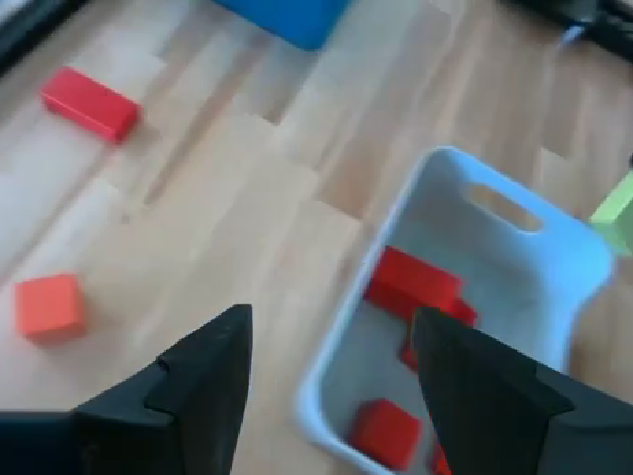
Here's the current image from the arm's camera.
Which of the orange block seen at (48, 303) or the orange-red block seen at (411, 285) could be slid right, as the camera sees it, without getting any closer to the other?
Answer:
The orange-red block.
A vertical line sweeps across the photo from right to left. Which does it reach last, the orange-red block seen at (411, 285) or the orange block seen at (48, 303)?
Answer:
The orange block.
